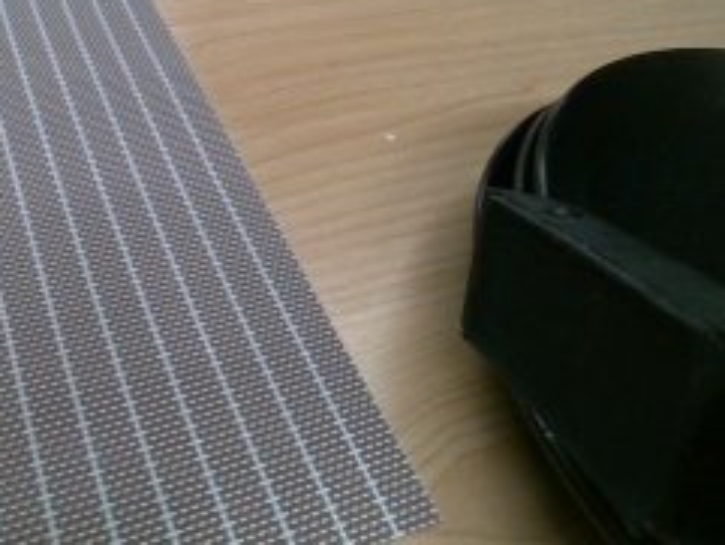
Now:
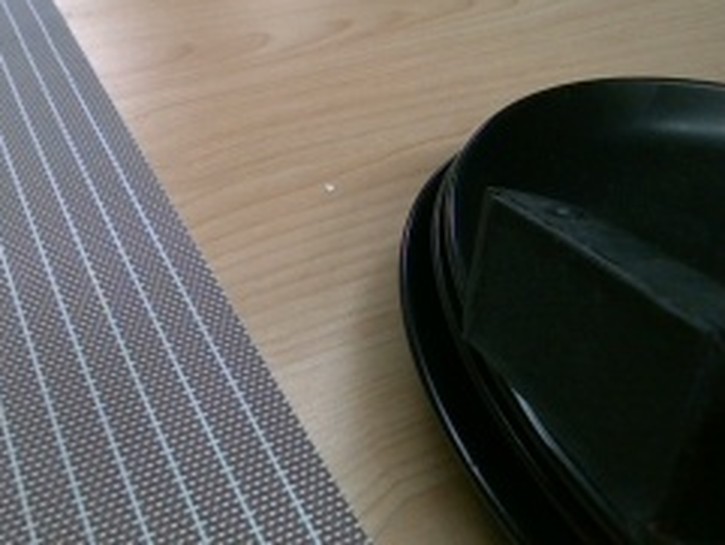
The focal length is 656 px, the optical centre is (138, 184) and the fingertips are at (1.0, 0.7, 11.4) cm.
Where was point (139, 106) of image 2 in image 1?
[195, 35]
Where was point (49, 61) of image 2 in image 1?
out of view
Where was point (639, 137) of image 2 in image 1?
[722, 111]
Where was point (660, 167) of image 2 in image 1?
out of view
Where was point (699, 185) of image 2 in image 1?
out of view
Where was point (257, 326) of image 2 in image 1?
[318, 272]
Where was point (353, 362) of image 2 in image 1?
[411, 317]
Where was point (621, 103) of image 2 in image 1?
[709, 75]
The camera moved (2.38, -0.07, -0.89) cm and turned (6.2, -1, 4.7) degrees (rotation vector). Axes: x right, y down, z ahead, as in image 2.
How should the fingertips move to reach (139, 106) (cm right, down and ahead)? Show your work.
In image 1: (195, 35)
Lens distortion: small
Corrected for the turn = (195, 35) rotated by (-6.2, 1, -4.7) degrees = (196, 103)
Shift in x = 196 - 139 = 57 px
Pixels from centre = 196 - 138 = 58 px
Depth = (focal length * move right - pixels from centre * move ahead) / shift = (656 * 2.38 - 58 * (-0.89)) / 57 = (1561.28 - (-51.62)) / 57 = 1612.9 / 57 = 28.3 cm
Right of the camera = (x - centre x) * depth / focal length = (139 - 138) * 28.3 / 656 = 0.0 cm
Down from the camera = (y - centre y) * depth / focal length = (106 - 184) * 28.3 / 656 = -3.4 cm
From the fingertips = (right, down, depth) - fingertips = (0.0, -3.4, 28.3) - (1.0, 0.7, 11.4) = (-1.0, -4.1, 16.9) cm
If I closed now, would that point be between the fingertips? no
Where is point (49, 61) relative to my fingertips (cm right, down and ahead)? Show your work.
In image 1: out of view, so can't triangulate
Estimated depth ~ 30.3 cm
Right of the camera = (x - centre x) * depth / focal length = (49 - 138) * 30.3 / 656 = -4.1 cm
Down from the camera = (y - centre y) * depth / focal length = (61 - 184) * 30.3 / 656 = -5.7 cm
From the fingertips = (right, down, depth) - fingertips = (-4.1, -5.7, 30.3) - (1.0, 0.7, 11.4) = (-5.1, -6.4, 18.9) cm
If I closed now, would that point be between the fingertips? no
